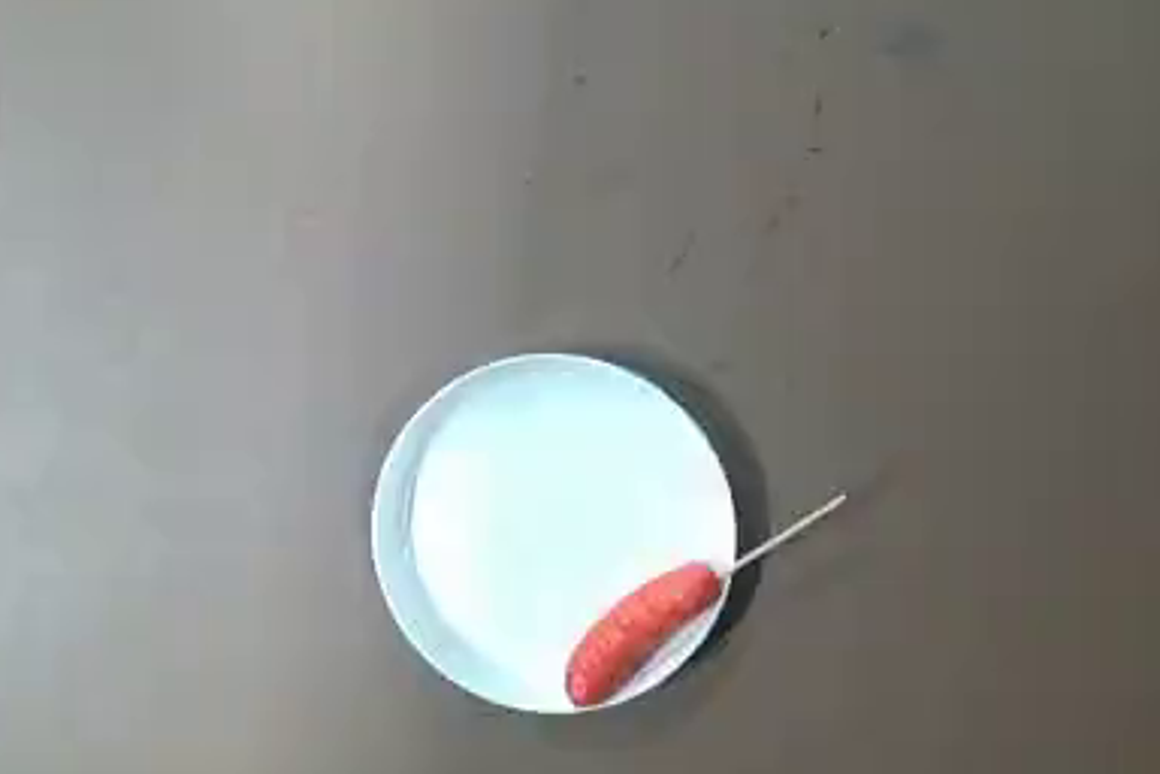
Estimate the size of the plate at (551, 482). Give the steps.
Physical size ≈ 18.0 cm
Edges: (413, 642), (668, 397)
Apparent size = √((668 - 413)² + (642 - 397)²) = 354 px
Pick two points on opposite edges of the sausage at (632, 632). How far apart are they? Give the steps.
Physical size ≈ 9.5 cm
Edges: (568, 691), (709, 563)
Apparent size = √((709 - 568)² + (691 - 563)²) = 190 px
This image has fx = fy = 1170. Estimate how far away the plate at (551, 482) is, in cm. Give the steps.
Distance = focal length × physical size / apparent size = 1170 × 18.0 / 354 = 59.5 cm
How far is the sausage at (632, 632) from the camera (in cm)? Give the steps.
Distance = focal length × physical size / apparent size = 1170 × 9.5 / 190 = 58.5 cm
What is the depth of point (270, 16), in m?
0.58
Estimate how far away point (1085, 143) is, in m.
0.57
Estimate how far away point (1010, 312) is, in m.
0.58
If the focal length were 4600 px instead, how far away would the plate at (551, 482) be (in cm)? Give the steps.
Distance = focal length × physical size / apparent size = 4600 × 18.0 / 354 = 233.9 cm
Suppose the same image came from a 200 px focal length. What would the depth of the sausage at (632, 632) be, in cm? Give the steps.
Distance = focal length × physical size / apparent size = 200 × 9.5 / 190 = 10.0 cm
